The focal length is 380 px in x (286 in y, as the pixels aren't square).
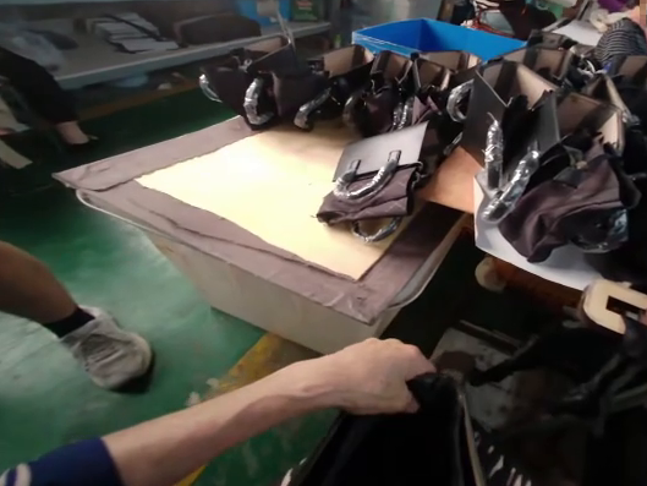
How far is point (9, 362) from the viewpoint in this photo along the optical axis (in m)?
1.146

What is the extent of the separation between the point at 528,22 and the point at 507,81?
2.038 metres

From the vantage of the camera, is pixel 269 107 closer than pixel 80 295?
Yes

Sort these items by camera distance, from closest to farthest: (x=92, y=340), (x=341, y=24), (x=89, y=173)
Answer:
(x=89, y=173) < (x=92, y=340) < (x=341, y=24)

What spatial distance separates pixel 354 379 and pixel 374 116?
2.180ft

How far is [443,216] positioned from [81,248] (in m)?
1.339

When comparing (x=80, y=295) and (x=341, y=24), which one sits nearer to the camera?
(x=80, y=295)

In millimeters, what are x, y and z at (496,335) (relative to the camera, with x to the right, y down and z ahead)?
(486, 347, 1051)

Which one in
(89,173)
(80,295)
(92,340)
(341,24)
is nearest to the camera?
(89,173)

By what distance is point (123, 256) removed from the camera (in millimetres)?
1442

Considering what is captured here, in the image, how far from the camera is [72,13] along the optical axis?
6.238 feet

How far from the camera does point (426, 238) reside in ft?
1.948

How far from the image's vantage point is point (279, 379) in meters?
0.288

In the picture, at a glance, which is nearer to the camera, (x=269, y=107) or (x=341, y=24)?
(x=269, y=107)

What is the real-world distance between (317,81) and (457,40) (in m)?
1.080

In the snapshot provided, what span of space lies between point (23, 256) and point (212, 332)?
49.4cm

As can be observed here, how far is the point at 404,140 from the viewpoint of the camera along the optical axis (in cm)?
61.6

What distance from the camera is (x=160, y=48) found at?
1.978 metres

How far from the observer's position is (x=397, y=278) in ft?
1.786

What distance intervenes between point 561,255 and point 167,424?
43.7 centimetres

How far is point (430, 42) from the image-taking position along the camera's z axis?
53.95 inches

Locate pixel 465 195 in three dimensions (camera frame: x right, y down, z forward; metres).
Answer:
(0.205, -0.089, 0.519)

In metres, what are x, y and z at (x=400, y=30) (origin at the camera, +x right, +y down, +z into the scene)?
(0.278, -1.077, 1.288)
